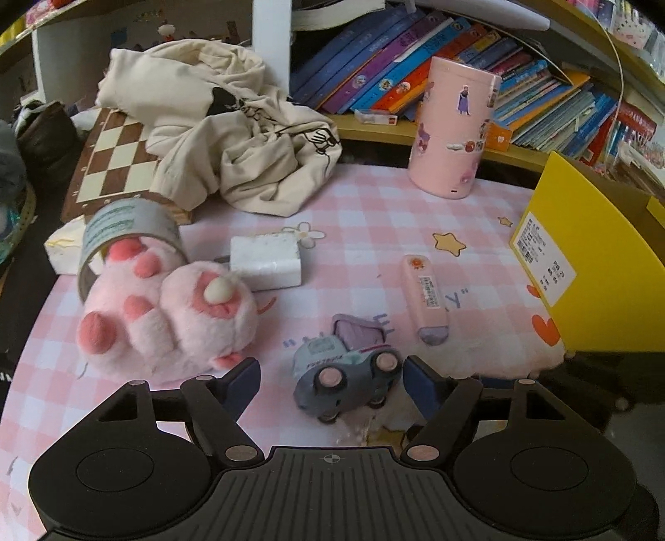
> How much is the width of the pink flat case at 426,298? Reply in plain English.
It measures about 2.6 centimetres.
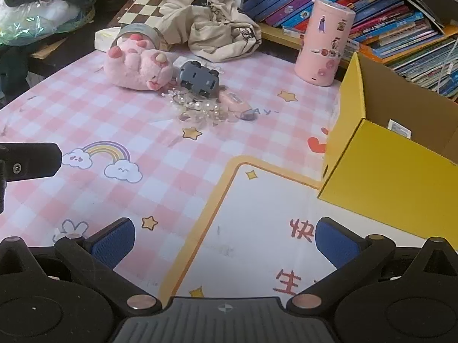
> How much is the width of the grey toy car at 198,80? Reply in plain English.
It measures about 6.4 centimetres.
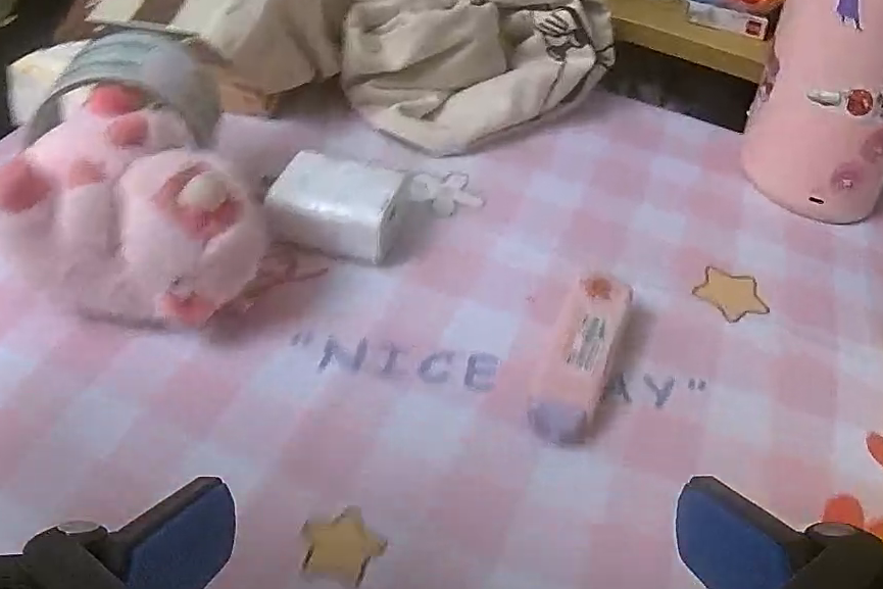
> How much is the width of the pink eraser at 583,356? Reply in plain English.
It measures about 2.5 centimetres.
